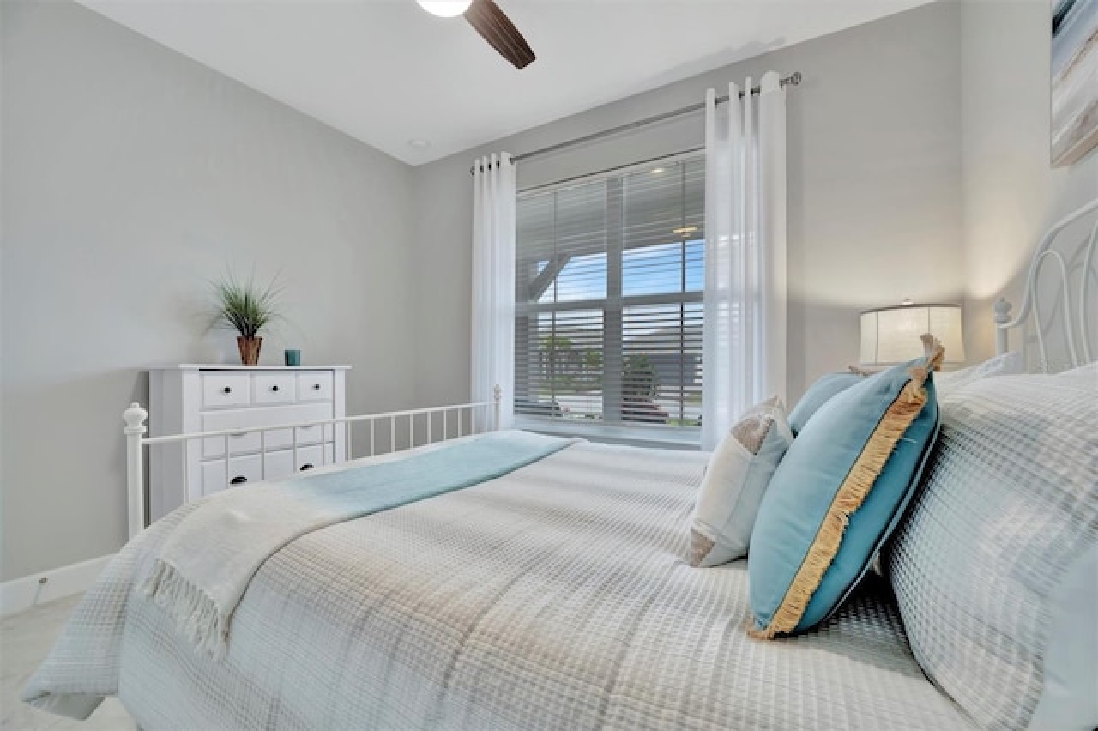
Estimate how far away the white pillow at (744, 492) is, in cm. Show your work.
Edges: (771, 398), (703, 567)
Physical size ≈ 34.7 cm
Apparent size = √((771 − 703)² + (567 − 398)²) = 182 px
Focal length ≈ 440 px
Depth = focal length × physical size / apparent size = 440 × 34.7 / 182 = 83.9 cm
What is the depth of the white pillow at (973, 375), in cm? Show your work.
Edges: (936, 387), (1020, 358)
Physical size ≈ 18.2 cm
Apparent size = √((1020 − 936)² + (387 − 358)²) = 89 px
Depth = focal length × physical size / apparent size = 440 × 18.2 / 89 = 90.0 cm
